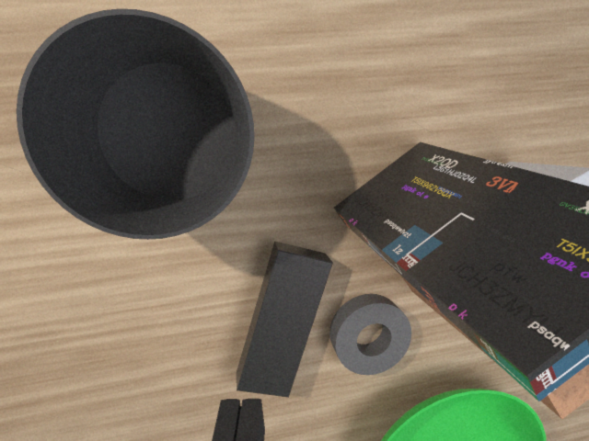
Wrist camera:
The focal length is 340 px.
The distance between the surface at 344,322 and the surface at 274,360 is 7 cm.
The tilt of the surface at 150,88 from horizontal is 0°.
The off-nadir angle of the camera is 17°.
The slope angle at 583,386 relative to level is 0°.
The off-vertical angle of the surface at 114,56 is 5°.
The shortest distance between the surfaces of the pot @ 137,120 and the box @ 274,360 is 6 cm.
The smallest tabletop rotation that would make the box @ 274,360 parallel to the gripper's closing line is 71°.
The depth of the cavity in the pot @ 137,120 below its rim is 8 cm.
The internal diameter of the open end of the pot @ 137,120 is 11 cm.
